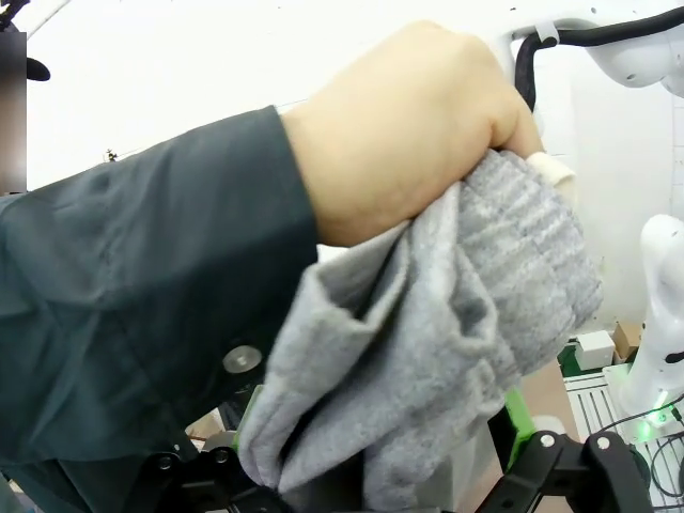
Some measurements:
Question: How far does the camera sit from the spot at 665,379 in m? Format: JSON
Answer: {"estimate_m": 0.509}

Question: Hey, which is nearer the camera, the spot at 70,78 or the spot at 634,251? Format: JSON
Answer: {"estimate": "spot at 634,251"}

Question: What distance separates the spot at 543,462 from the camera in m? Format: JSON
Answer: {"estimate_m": 0.083}

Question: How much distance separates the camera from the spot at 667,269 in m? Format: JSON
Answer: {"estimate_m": 0.476}

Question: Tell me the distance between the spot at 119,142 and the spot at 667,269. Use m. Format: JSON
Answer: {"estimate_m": 2.346}

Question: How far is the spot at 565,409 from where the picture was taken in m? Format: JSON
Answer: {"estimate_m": 0.531}

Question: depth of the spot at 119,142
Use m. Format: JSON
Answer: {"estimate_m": 1.843}

